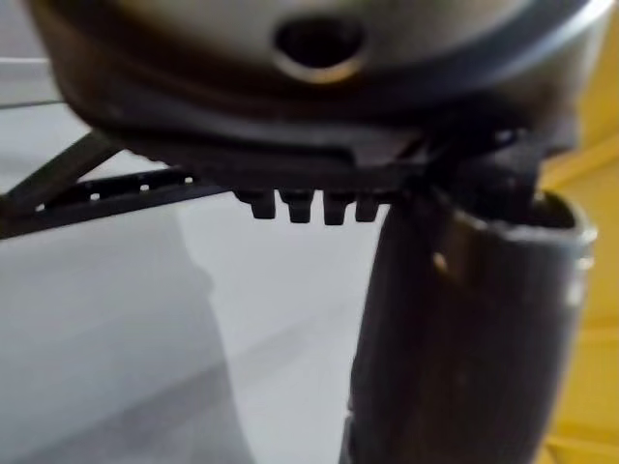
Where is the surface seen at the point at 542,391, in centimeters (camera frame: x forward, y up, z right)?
(4.1, -2.1, 3.2)

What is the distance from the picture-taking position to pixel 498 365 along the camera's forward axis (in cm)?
4.2

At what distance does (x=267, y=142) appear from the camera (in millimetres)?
46

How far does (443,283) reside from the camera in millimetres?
44

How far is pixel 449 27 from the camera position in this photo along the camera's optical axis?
3.8 centimetres

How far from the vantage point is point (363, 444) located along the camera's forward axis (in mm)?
63

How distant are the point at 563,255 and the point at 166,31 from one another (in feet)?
0.219

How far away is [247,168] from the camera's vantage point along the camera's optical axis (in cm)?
5.2

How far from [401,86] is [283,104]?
0.056 feet

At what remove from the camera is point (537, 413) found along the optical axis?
0.139 ft

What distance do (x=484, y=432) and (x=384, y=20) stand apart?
61 millimetres

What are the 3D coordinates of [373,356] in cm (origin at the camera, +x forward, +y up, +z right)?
(5.6, -2.1, 1.0)

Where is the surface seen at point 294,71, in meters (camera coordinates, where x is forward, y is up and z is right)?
(0.041, 0.025, -0.004)

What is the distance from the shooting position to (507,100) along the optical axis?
0.135 ft

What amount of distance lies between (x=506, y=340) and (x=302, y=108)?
4.4cm

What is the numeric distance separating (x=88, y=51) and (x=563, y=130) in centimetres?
8.1

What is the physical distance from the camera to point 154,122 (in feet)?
0.143

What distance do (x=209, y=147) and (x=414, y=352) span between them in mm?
48
